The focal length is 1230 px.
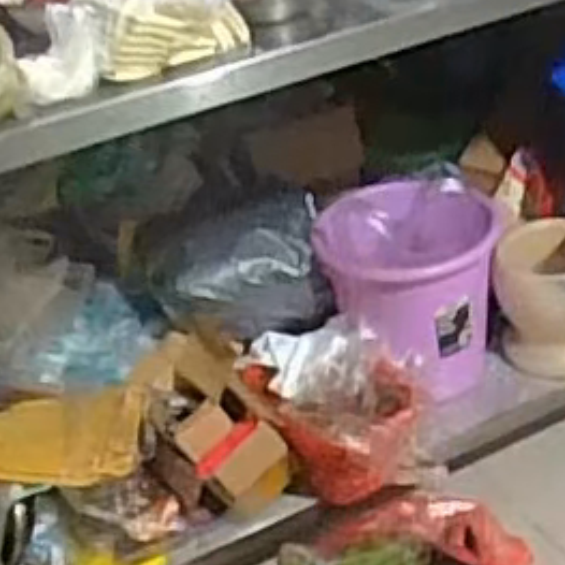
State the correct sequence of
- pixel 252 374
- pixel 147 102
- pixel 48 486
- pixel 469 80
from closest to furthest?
1. pixel 147 102
2. pixel 48 486
3. pixel 252 374
4. pixel 469 80

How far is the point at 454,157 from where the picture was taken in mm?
2054

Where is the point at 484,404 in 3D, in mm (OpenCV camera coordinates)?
(293, 178, 1773)

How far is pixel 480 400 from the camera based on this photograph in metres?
1.769

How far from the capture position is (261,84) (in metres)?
1.319

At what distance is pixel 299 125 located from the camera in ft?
6.659

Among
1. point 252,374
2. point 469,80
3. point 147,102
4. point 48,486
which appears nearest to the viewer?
point 147,102

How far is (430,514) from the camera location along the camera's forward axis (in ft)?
5.351

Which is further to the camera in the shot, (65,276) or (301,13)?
(65,276)

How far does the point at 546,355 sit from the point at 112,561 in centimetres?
68.9

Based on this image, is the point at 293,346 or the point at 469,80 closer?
the point at 293,346

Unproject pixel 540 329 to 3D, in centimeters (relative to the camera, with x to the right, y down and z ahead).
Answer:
(38.1, 7.0, 180.1)

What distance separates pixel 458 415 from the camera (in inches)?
68.92

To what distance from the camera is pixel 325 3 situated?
1.396 m

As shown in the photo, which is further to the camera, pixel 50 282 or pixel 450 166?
pixel 450 166

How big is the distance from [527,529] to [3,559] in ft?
2.197

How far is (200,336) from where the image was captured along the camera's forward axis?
1709 mm

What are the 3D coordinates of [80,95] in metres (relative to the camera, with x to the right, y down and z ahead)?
(-0.203, -0.189, 1.264)

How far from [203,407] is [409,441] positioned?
0.271 metres

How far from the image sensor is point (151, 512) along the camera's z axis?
1.599m

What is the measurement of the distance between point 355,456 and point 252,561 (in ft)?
0.707

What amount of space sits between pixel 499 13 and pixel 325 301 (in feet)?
1.738

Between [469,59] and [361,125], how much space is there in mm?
210
